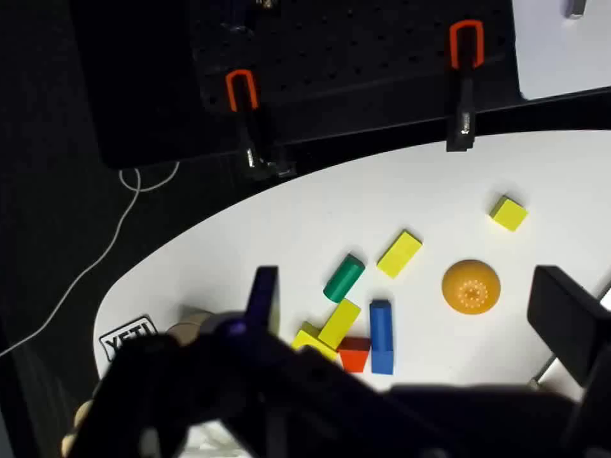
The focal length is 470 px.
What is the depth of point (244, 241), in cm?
65.6
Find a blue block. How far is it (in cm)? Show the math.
Position in the image: (381, 334)
Edge pixels: (380, 300), (382, 375)
Size in the image = √((382 − 380)² + (375 − 300)²) = 75 px
True size ≈ 10.1 cm
Depth = focal length × true size ÷ size in the image = 470 × 10.1 ÷ 75 = 63.3 cm
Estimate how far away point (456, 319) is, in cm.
60.8
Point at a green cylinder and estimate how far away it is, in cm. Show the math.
Position in the image: (344, 278)
Edge pixels: (329, 299), (358, 258)
Size in the image = √((358 − 329)² + (299 − 258)²) = 50 px
True size ≈ 6.7 cm
Depth = focal length × true size ÷ size in the image = 470 × 6.7 ÷ 50 = 63.0 cm
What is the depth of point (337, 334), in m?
0.636
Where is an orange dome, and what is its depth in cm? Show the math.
Position in the image: (471, 287)
Edge pixels: (442, 287), (500, 287)
Size in the image = 500 − 442 = 58 px
True size ≈ 7.1 cm
Depth = focal length × true size ÷ size in the image = 470 × 7.1 ÷ 58 = 57.5 cm
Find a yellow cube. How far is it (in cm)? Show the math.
Position in the image: (509, 214)
Edge pixels: (494, 204), (521, 222)
Size in the image = √((521 − 494)² + (222 − 204)²) = 32 px
True size ≈ 3.7 cm
Depth = focal length × true size ÷ size in the image = 470 × 3.7 ÷ 32 = 54.3 cm
